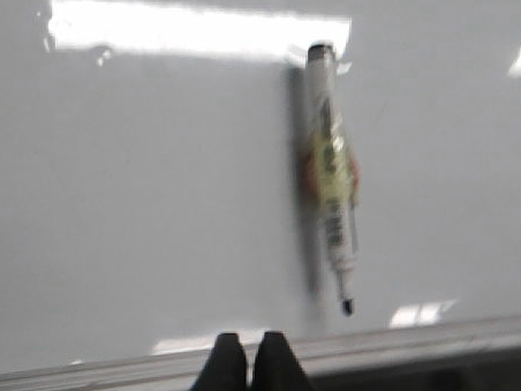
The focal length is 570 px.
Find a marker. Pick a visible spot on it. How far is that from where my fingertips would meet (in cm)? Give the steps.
Where the fingertips would meet: pixel (251, 373), depth ≈ 11.6 cm
Marker: pixel (330, 149), depth ≈ 27.6 cm
Ahead = object depth - fingertip depth = 27.6 - 11.6 = 16.0 cm
Right of the fingertips ≈ 3.8 cm
Down from the fingertips ≈ -6.4 cm
Total distance = √(ahead² + right² + down²) = √(16.0² + 3.8² + (-6.4)²) = 17.6 cm
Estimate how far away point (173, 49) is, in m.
0.27
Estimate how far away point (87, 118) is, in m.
0.25
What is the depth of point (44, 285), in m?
0.24
